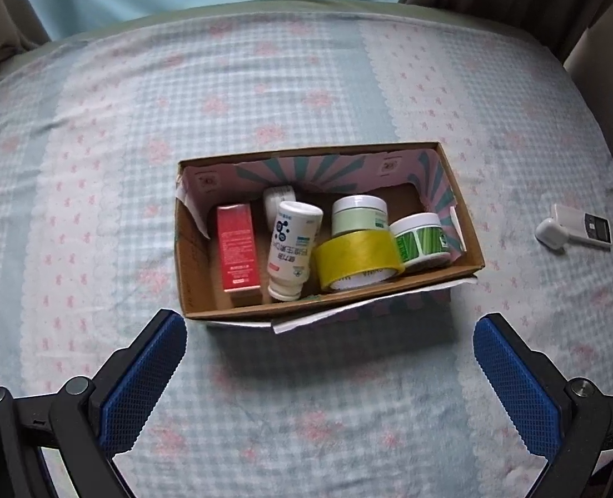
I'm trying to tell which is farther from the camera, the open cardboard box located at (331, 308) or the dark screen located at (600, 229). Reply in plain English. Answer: The dark screen, I'd say.
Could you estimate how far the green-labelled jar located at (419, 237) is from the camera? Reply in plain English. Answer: Roughly 380 millimeters.
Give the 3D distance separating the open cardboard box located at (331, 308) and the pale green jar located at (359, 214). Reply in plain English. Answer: Approximately 118 millimeters.
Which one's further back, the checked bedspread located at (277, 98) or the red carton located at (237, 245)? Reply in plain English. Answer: The farther one is the checked bedspread.
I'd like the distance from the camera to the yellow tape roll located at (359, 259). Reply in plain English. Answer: Maybe 345 millimeters.
